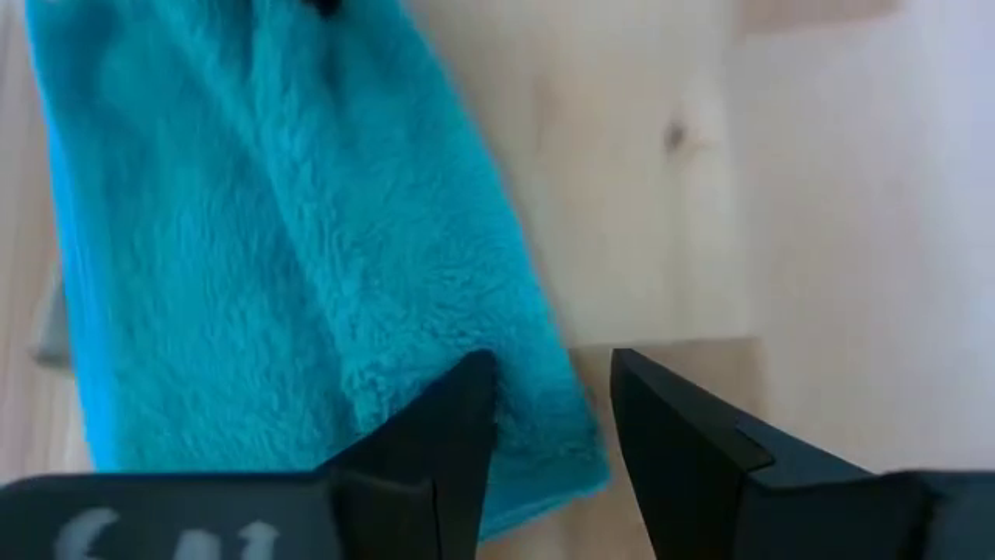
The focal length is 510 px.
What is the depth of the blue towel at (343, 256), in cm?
12.8
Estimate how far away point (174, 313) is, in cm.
12.2
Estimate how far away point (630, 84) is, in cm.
12.9
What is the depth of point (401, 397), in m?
0.116
